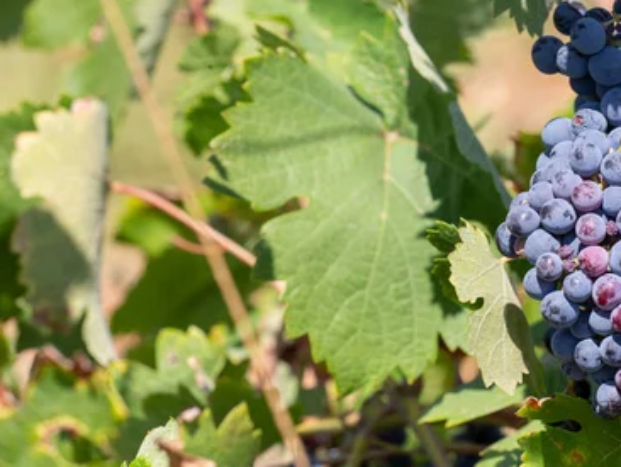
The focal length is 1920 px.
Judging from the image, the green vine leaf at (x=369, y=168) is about 17 centimetres long.
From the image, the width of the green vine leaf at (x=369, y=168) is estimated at 12 centimetres.
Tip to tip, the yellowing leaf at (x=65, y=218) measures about 13 centimetres.
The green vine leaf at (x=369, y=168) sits 86 centimetres from the camera.
